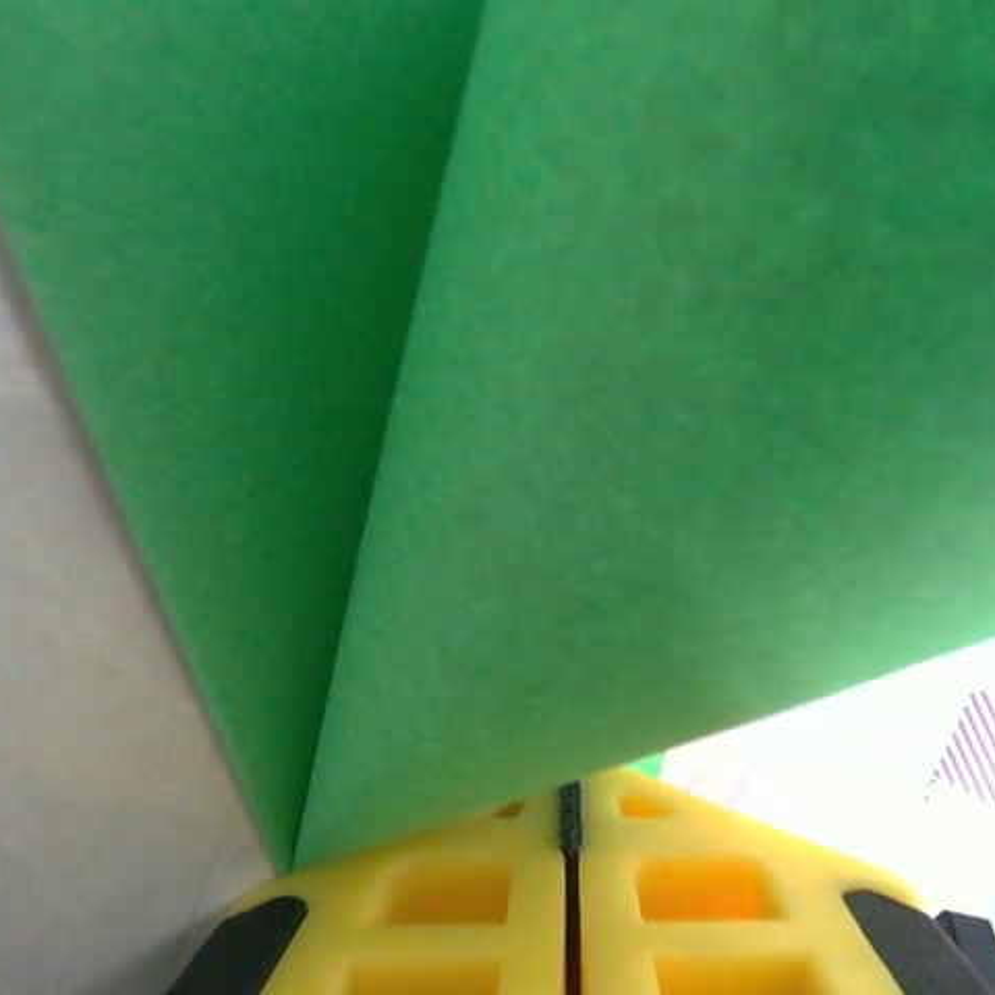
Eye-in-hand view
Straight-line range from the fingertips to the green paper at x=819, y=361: 6.8 centimetres.
